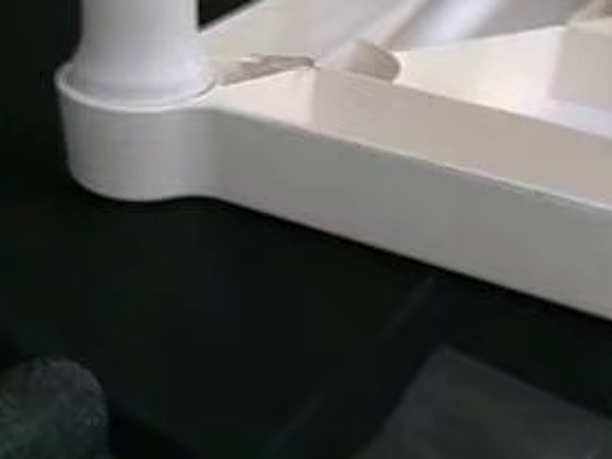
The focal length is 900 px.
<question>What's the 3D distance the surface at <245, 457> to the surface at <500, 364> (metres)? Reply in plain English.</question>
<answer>Looks like 0.085 metres.</answer>
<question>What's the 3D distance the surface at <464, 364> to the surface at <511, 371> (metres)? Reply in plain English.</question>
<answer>Looks like 0.014 metres.</answer>
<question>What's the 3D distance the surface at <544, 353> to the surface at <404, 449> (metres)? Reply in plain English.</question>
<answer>Looks like 0.060 metres.</answer>
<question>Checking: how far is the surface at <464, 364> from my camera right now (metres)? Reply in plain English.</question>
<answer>Around 0.278 metres.</answer>
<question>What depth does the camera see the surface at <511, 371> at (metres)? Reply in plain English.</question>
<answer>0.276 metres, roughly.</answer>
